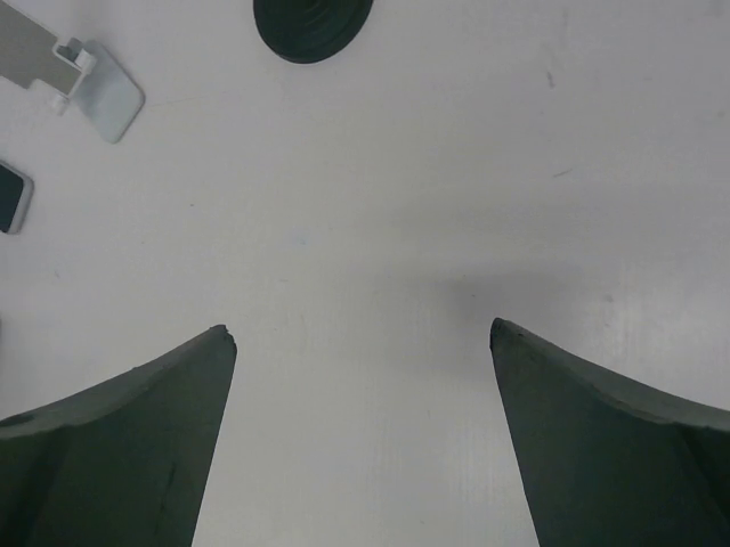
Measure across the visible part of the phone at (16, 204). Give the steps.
Real span ≈ 7.0 cm
Opposite edges: (16, 171), (16, 231)
Span in pixels = 231 − 171 = 60 px
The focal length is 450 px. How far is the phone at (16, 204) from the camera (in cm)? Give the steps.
Depth = focal length × real span / span in pixels = 450 × 7.0 / 60 = 52.5 cm
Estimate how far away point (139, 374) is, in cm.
10.1
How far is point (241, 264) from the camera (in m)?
0.406
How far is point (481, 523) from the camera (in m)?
0.322
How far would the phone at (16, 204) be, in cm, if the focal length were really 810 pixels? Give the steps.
Depth = focal length × real span / span in pixels = 810 × 7.0 / 60 = 94.5 cm
